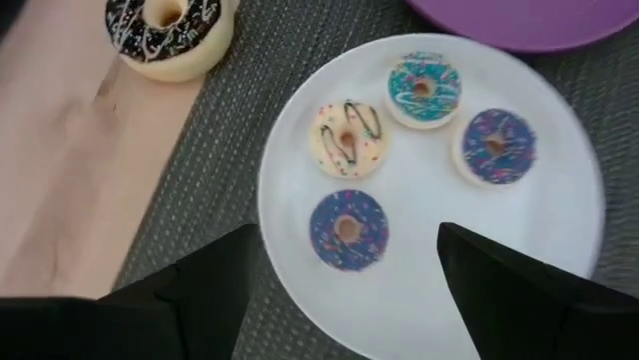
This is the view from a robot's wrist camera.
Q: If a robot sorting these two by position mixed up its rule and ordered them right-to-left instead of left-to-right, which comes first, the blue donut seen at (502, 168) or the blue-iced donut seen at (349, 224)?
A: the blue donut
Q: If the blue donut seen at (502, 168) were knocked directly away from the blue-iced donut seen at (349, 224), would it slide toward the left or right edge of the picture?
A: right
